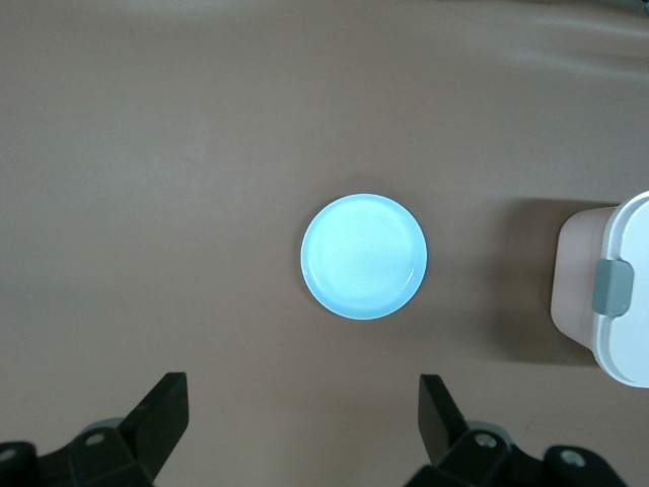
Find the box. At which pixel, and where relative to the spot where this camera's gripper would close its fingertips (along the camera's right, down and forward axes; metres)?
(608, 304), offset (0.337, 0.004, 0.289)

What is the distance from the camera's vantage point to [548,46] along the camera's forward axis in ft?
1.906

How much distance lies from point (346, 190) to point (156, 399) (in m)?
0.487

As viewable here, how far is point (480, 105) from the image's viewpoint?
23.03 inches

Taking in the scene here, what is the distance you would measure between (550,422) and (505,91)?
525 mm

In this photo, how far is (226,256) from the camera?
1.936ft

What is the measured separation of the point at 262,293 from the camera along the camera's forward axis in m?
0.596

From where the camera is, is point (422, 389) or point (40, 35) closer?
point (422, 389)

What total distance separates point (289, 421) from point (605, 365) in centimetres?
44.0

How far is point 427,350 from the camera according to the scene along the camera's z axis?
2.008 feet

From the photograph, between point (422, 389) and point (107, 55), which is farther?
point (107, 55)

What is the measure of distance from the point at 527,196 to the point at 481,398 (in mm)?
325

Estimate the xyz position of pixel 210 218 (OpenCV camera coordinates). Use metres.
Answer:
(-0.175, -0.043, 0.585)

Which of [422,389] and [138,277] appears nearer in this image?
[422,389]

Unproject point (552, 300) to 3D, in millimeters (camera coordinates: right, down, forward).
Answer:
(346, 82, 602)

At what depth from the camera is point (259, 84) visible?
1.876 ft

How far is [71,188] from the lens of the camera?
0.575 m

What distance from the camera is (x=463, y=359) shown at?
2.018 feet
